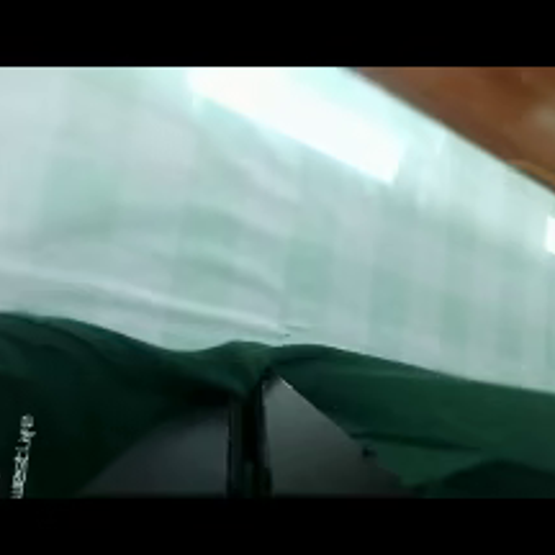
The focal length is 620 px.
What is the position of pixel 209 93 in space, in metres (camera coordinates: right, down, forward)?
(-0.040, -0.109, 0.367)

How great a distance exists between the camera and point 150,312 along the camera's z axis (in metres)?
0.325

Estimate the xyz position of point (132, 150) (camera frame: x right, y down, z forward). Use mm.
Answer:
(-78, -69, 331)

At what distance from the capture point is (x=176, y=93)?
1.158ft

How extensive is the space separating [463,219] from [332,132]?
0.148 m

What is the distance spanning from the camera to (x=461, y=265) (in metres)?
0.498

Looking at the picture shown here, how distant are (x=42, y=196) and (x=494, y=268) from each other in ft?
1.229

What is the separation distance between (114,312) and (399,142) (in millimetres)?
263

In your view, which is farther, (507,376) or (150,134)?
(507,376)

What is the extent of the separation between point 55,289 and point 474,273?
34.0 cm

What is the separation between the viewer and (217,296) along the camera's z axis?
351 millimetres

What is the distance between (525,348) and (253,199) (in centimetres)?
29.3

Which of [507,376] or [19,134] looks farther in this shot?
[507,376]

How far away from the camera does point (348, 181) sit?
0.431 meters

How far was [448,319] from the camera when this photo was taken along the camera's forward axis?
0.479m

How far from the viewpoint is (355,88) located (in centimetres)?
44.8

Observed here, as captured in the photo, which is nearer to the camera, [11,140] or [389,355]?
[11,140]

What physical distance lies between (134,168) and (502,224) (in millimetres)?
342

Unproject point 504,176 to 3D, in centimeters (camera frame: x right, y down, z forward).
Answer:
(20.0, -9.0, 55.4)

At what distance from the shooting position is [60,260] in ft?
0.983

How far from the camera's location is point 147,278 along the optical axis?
327 millimetres
